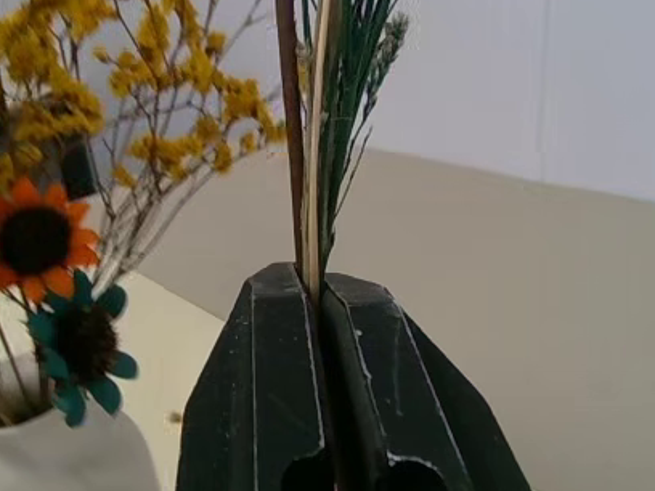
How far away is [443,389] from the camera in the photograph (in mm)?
69

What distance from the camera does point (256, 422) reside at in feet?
0.202

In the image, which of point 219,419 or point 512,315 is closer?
point 219,419

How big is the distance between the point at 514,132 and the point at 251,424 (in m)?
0.552

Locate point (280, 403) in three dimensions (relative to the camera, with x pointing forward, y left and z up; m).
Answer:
(0.063, 0.005, -0.016)

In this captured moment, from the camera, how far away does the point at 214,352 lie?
7.3 cm

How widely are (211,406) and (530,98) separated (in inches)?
21.54

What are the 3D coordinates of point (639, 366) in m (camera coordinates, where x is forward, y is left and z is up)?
(0.449, -0.208, -0.081)

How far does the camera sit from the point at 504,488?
63mm

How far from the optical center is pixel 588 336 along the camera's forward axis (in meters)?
0.480

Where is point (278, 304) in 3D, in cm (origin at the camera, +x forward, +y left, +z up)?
(7.7, 0.6, -0.7)

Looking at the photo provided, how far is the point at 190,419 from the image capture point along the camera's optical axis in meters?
0.064

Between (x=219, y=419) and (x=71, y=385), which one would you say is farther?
(x=71, y=385)

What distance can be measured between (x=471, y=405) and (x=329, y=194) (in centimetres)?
3.8

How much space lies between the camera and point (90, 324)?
8.10 inches

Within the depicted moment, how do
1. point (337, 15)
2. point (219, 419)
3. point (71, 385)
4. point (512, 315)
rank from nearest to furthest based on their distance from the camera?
1. point (219, 419)
2. point (337, 15)
3. point (71, 385)
4. point (512, 315)

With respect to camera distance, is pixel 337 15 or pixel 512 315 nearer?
pixel 337 15

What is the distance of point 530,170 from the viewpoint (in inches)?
22.26

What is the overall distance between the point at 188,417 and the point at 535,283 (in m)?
0.496

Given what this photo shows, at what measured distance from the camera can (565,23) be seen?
1.716 ft

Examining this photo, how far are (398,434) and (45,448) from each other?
197mm

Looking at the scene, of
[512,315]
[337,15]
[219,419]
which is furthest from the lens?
[512,315]
